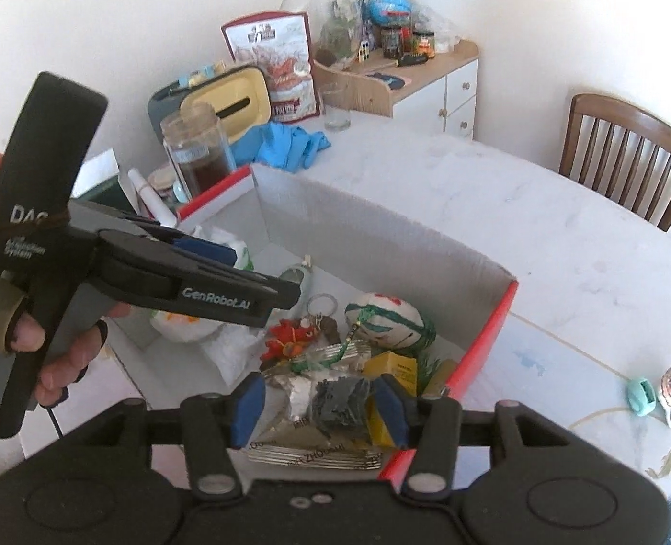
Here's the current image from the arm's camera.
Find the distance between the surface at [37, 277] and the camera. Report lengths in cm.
~9.8 centimeters
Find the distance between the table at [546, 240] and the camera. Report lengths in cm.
~38.2 centimeters
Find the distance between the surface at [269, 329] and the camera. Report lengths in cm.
~32.2 centimeters
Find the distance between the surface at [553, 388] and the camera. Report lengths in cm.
~26.2 centimeters
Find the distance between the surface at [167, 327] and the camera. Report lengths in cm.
~28.4 centimeters
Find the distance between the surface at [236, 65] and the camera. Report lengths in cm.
~51.5 centimeters
